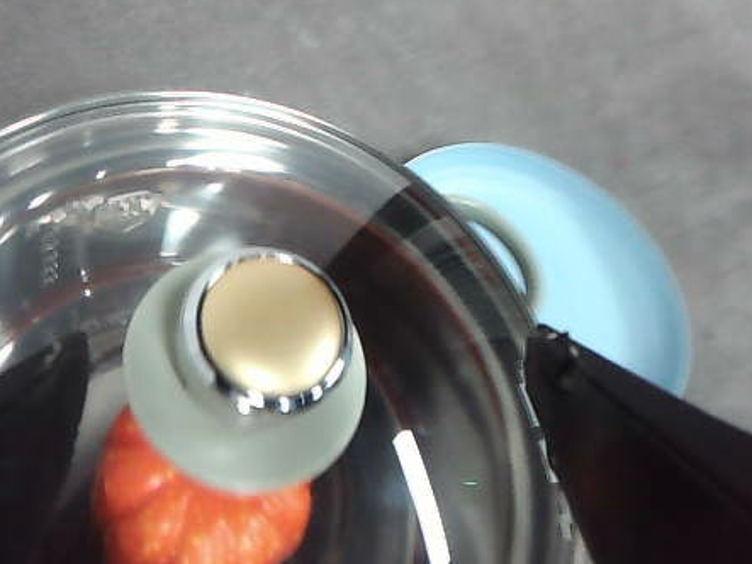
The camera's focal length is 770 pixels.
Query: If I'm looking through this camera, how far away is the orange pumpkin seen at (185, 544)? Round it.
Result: Around 0.26 m.
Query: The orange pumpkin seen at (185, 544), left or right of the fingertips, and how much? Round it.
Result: Left by 0.04 m.
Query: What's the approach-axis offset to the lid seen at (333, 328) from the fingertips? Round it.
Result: Around 0.07 m.
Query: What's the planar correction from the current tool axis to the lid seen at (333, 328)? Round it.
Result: Right by 0.01 m; down by 0.03 m.
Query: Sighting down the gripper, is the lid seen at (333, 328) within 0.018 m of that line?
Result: No.
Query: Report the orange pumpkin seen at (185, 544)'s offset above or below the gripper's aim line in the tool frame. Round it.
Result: Down by 0.12 m.
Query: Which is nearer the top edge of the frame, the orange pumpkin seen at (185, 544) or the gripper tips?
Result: The gripper tips.
